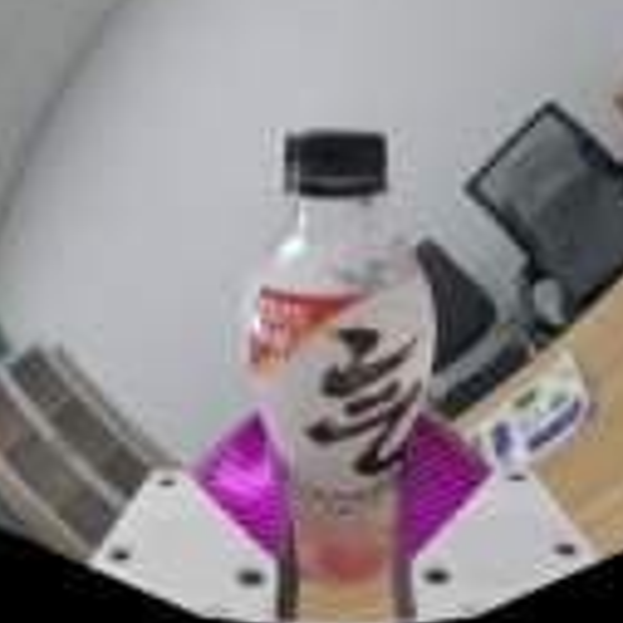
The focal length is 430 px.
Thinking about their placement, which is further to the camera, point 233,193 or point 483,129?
point 233,193

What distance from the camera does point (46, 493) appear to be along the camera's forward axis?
1.670 metres

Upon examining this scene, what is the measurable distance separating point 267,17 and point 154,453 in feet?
7.657

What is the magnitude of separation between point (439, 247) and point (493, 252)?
1.143 ft

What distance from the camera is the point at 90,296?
82.90 inches

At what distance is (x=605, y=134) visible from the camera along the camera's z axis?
128.2 centimetres

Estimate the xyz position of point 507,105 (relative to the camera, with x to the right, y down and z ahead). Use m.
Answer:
(0.736, -0.753, 1.351)

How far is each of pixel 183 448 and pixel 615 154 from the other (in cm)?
260.2

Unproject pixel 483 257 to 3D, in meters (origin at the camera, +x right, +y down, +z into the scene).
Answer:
(0.673, -0.198, 1.586)

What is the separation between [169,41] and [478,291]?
1637 mm

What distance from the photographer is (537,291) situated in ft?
5.106

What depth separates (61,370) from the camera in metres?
2.204

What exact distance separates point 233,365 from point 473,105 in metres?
1.551

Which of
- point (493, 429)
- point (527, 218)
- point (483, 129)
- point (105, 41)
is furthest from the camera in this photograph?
point (105, 41)

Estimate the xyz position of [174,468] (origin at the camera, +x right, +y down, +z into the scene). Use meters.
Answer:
(-0.814, 0.953, 2.341)

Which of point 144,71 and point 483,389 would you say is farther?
point 144,71

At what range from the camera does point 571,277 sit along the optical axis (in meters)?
0.981

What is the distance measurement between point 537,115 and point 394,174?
1.980 ft

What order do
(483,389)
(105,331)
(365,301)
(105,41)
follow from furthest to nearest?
(105,331)
(105,41)
(483,389)
(365,301)

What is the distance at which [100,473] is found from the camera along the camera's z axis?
1.992 m

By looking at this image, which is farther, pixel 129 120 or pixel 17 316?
pixel 17 316

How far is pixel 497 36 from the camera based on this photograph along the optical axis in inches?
49.53

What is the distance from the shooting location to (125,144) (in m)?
1.754
